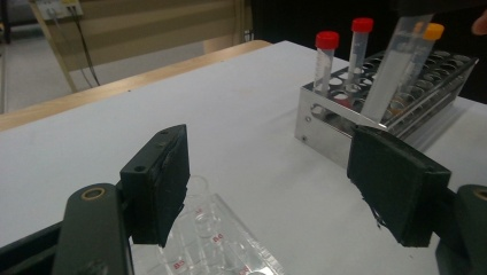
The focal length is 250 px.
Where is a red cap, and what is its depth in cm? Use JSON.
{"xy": [326, 37], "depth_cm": 24.0}
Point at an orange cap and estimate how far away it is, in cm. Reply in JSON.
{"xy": [435, 29], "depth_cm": 27.4}
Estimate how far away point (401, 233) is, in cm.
7.4
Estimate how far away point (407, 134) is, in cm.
28.3
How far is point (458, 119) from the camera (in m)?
0.349
